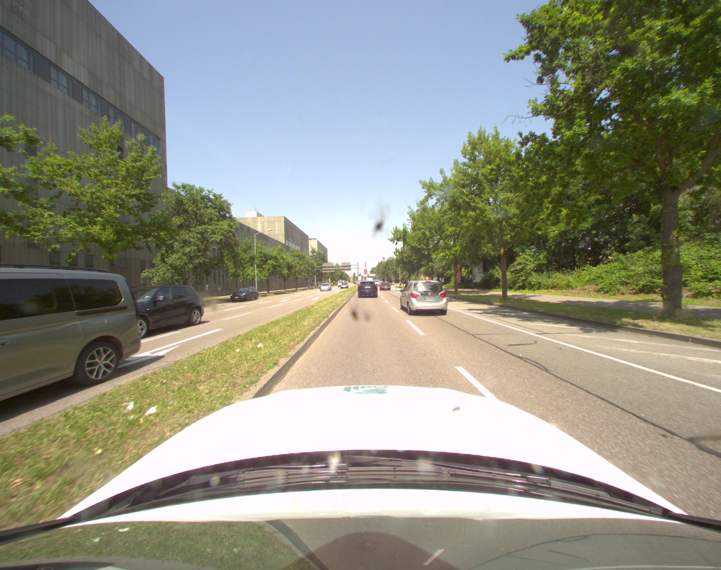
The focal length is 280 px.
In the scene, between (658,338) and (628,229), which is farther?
(628,229)

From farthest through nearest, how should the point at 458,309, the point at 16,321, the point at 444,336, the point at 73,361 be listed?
the point at 458,309 > the point at 444,336 > the point at 73,361 > the point at 16,321

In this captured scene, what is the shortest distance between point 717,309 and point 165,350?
1776 cm

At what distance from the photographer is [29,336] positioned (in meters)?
3.51

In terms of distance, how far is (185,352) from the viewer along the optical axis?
6303 millimetres

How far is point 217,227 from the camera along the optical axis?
1032 inches

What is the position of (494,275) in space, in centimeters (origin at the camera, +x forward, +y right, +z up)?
(3092, 1496, 111)

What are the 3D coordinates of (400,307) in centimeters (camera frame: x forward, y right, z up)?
(1639, 237, -129)

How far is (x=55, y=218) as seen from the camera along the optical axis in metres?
16.9

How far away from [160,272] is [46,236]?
946cm

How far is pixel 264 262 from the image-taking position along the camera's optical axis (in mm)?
47357

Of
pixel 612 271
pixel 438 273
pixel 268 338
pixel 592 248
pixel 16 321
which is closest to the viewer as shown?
pixel 16 321

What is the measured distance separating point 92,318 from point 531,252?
3053 cm

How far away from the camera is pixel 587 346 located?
20.5 feet

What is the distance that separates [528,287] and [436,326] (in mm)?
20751

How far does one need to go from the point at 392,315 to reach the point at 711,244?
17.7m

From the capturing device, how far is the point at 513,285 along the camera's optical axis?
27.9 meters

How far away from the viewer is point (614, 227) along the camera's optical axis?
21615 mm

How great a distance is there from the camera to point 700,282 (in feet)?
43.2

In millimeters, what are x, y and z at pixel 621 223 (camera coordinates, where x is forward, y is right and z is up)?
(21147, 20014, 4620)

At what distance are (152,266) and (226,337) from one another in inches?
1209

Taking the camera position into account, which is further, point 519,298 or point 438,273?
point 438,273

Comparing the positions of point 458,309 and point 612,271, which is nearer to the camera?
point 458,309
